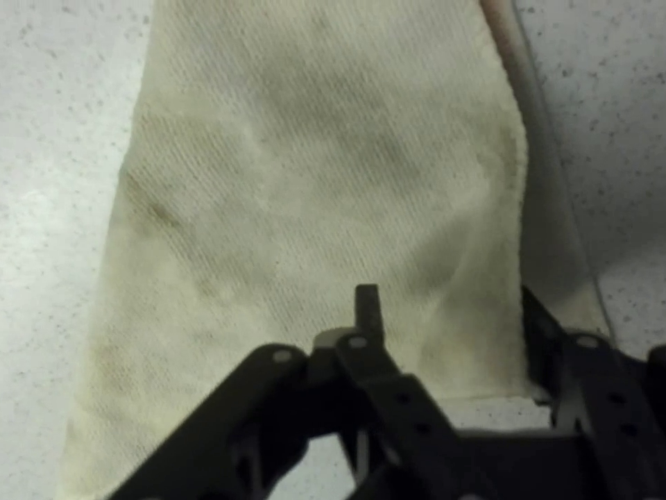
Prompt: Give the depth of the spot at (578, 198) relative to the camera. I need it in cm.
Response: Roughly 18.0 centimeters.

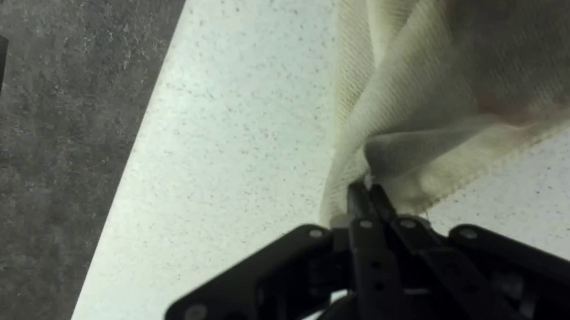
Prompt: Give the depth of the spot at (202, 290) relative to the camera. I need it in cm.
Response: Roughly 9.5 centimeters.

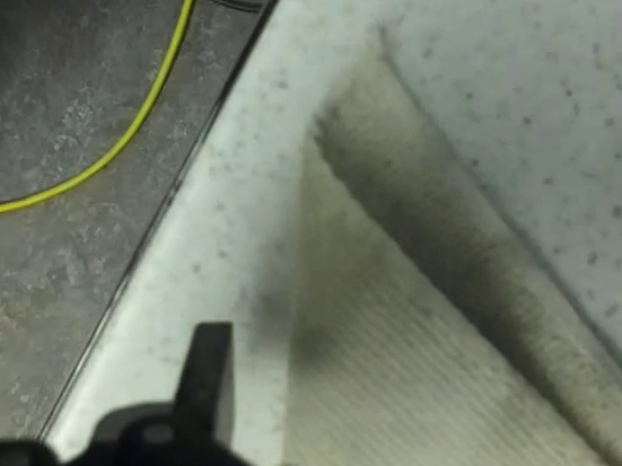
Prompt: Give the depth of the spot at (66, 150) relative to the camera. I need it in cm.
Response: Roughly 104.5 centimeters.

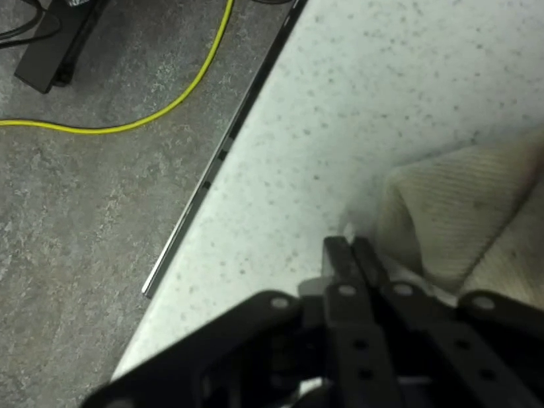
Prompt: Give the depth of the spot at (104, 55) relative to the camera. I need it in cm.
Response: Roughly 100.6 centimeters.

